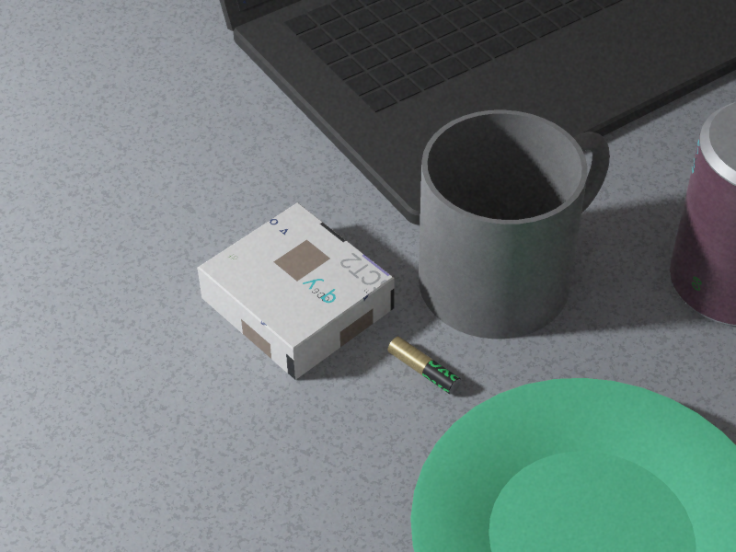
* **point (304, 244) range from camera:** 0.779 metres.
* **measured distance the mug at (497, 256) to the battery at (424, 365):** 0.074 metres.
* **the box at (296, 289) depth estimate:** 0.756 metres.
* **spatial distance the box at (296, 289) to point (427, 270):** 0.073 metres.
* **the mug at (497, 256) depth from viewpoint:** 0.717 metres.
